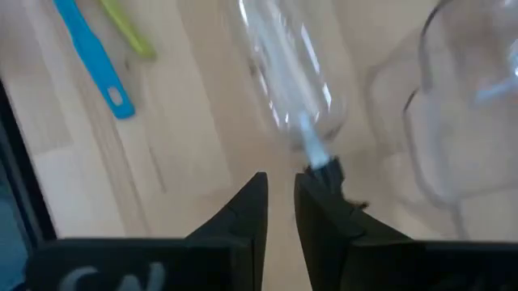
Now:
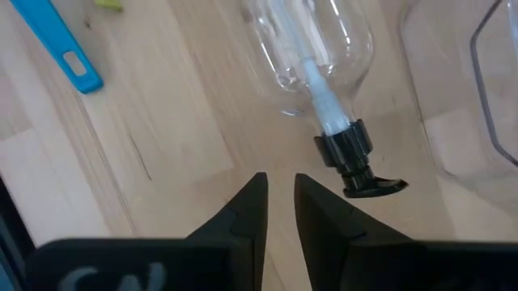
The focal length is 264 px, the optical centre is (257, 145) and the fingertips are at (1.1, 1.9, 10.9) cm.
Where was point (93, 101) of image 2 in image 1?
[125, 125]
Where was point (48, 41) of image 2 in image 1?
[97, 77]
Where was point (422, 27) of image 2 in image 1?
[382, 92]
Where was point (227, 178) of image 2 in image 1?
[228, 194]
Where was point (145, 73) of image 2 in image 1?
[170, 107]
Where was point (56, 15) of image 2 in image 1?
[107, 60]
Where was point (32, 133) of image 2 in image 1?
[71, 148]
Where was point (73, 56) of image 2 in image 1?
[114, 90]
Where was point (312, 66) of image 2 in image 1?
[303, 115]
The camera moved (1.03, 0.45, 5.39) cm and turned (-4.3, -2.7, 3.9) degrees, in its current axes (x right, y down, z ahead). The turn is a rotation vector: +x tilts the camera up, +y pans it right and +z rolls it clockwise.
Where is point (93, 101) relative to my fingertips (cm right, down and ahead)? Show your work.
Same point in image 1: (125, 125)
Lens distortion: small
Without the rotation = (125, 125) rotated by (4.3, 2.7, -3.9) degrees = (138, 114)
Disparity in x = 138 - 93 = 45 px
Pixels from centre = 138 - 257 = -119 px
Depth = (focal length × move right - pixels from centre × move ahead) / disparity = (264 × 1.03 - (-119) × 5.39) / 45 = (271.92 - (-641.41)) / 45 = 913.33 / 45 = 20.3 cm
Right of the camera ≈ -12.8 cm
Down from the camera ≈ -3.4 cm
Offset = (right, down, depth) - fingertips = (-12.8, -3.4, 20.3) - (1.1, 1.9, 10.9) = (-13.9, -5.3, 9.4) cm
Would the fingertips close on that exact spot? no
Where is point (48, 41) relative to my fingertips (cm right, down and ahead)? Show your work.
Same point in image 1: (97, 77)
Lens distortion: small
Without the rotation = (97, 77) rotated by (4.3, 2.7, -3.9) degrees = (106, 68)
Disparity in x = 106 - 48 = 58 px
Pixels from centre = 106 - 257 = -151 px
Depth = (focal length × move right - pixels from centre × move ahead) / disparity = (264 × 1.03 - (-151) × 5.39) / 58 = (271.92 - (-813.89)) / 58 = 1085.81 / 58 = 18.7 cm
Right of the camera ≈ -15.0 cm
Down from the camera ≈ -7.5 cm
Offset = (right, down, depth) - fingertips = (-15.0, -7.5, 18.7) - (1.1, 1.9, 10.9) = (-16.1, -9.4, 7.8) cm
Would the fingertips close on that exact spot? no
